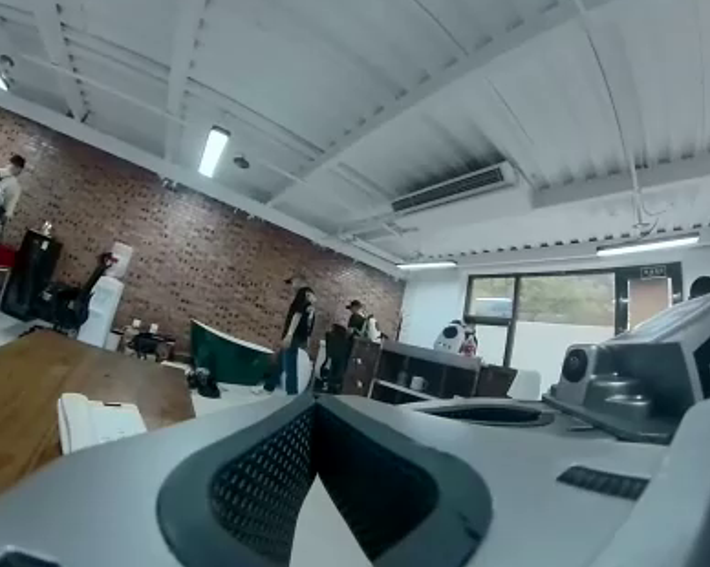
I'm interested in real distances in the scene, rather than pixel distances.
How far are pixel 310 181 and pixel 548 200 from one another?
8.840 feet

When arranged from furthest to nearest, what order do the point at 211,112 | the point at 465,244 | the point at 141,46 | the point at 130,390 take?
the point at 465,244 → the point at 211,112 → the point at 141,46 → the point at 130,390

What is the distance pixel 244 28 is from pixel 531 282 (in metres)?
5.121

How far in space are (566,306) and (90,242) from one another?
271.39 inches

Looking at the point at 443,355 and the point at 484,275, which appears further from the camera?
the point at 484,275

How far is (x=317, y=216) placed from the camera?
14.245ft

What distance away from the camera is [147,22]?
1218 mm

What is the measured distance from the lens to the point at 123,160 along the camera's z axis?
2.748 metres

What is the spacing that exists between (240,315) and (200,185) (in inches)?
79.44

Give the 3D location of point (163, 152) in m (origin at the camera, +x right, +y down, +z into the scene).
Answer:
(-2.635, -1.776, 2.994)

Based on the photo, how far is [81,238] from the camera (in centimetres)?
248.3

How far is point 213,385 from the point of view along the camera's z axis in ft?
8.917

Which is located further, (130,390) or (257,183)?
(257,183)

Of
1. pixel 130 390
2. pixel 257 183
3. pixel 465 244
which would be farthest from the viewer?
pixel 465 244

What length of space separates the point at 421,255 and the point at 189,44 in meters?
4.823

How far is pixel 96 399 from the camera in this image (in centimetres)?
49.8

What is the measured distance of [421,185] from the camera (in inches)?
120.97

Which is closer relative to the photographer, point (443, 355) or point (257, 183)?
point (443, 355)

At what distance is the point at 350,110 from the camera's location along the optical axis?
6.963 ft

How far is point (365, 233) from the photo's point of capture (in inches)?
173.05

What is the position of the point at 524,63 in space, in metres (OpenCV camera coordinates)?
(1.156, -1.376, 1.333)

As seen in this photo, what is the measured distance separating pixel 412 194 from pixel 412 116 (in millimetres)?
1169

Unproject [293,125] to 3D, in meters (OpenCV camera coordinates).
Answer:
(-0.589, -1.575, 2.414)
